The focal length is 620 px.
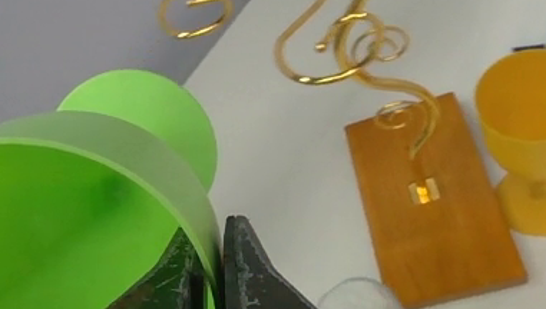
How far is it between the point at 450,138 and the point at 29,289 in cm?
52.6

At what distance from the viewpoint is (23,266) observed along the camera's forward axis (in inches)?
6.63

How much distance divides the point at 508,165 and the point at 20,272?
406mm

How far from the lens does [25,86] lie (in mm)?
730

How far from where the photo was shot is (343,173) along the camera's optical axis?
674 millimetres

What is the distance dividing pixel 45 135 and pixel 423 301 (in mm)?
489

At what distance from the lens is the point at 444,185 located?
605mm

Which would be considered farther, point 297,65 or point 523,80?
point 297,65

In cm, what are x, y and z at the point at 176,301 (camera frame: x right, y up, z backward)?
(-1.4, -2.1, -9.1)

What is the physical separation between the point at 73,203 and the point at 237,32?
713 millimetres

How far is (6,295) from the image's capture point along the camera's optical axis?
0.540 ft

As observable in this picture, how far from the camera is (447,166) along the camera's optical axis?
615 millimetres

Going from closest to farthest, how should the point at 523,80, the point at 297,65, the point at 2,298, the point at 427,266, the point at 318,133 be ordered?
the point at 2,298, the point at 523,80, the point at 427,266, the point at 318,133, the point at 297,65

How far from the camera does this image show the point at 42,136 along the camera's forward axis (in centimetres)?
11.4

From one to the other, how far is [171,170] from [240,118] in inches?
25.30

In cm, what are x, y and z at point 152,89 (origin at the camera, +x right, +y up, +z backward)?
(-5.1, 2.8, -25.9)

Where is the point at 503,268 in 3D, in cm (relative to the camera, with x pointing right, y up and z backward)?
(19.6, -9.7, -54.3)

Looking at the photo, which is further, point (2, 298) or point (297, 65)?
point (297, 65)

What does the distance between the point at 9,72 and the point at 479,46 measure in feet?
1.770

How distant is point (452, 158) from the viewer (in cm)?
61.9

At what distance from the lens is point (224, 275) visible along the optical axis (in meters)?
0.108

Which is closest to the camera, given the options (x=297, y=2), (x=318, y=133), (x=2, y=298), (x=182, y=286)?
(x=182, y=286)

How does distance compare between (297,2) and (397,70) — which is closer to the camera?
(397,70)
